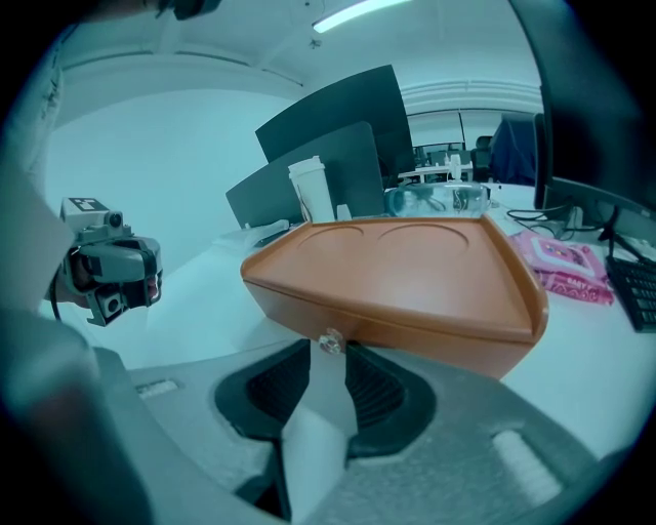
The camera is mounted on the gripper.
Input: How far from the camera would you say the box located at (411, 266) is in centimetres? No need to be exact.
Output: 11 cm
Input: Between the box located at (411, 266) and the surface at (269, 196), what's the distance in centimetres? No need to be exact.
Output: 62 cm
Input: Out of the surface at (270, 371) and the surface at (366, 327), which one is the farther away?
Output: the surface at (366, 327)
